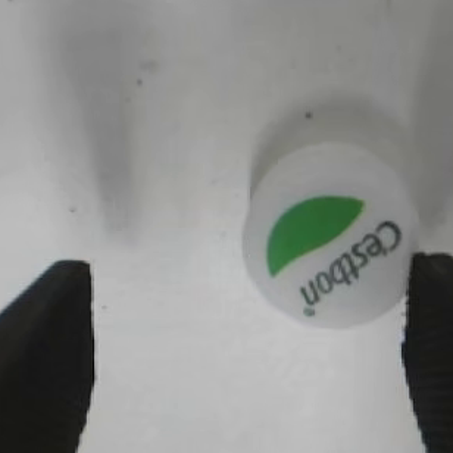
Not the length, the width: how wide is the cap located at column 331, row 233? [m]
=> Roughly 0.028 metres.
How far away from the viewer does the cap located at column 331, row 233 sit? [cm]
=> Somewhere near 11.7 centimetres.
